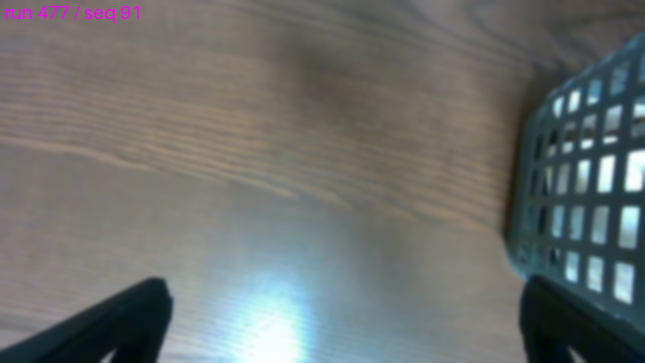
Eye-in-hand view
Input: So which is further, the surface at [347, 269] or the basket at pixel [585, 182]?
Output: The surface at [347, 269]
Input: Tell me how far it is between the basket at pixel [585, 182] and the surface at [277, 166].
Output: 11 inches
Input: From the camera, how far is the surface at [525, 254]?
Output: 12 inches
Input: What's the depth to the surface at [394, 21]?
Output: 15 inches
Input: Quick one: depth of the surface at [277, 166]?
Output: 14 inches
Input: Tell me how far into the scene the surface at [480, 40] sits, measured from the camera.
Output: 15 inches
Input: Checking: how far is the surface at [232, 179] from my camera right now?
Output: 14 inches
